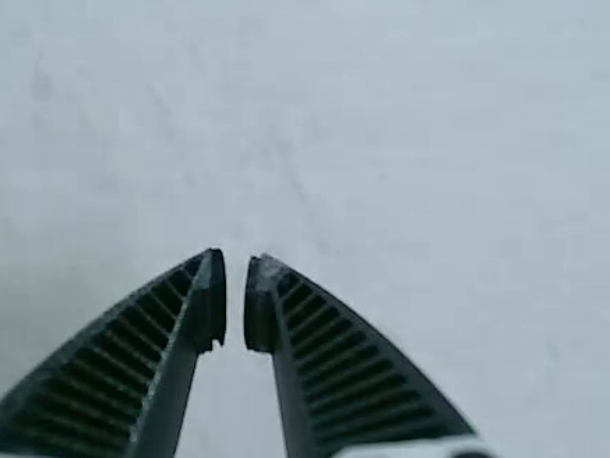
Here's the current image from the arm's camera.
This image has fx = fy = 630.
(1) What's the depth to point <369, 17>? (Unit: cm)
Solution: 21.9cm.
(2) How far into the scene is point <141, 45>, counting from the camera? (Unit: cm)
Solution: 20.9cm.
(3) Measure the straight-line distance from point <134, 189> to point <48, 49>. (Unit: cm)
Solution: 5.8cm.
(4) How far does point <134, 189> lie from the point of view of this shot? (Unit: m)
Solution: 0.200m.
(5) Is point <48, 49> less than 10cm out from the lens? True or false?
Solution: False.
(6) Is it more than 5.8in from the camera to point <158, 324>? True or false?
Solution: False.
